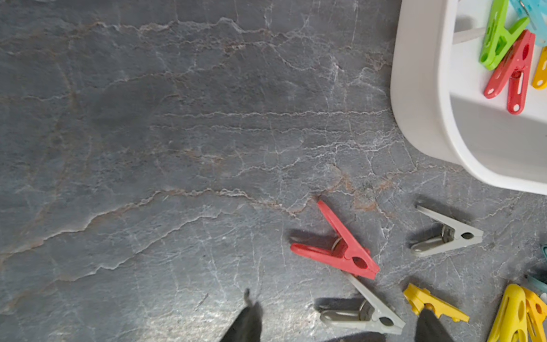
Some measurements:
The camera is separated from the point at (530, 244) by 9.0 inches.
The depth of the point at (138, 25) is 6.1 inches.
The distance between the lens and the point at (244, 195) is 6.9 inches.
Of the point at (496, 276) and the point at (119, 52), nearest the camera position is the point at (119, 52).
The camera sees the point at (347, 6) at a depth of 6.9 inches.
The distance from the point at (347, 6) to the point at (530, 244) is 9.0 inches.
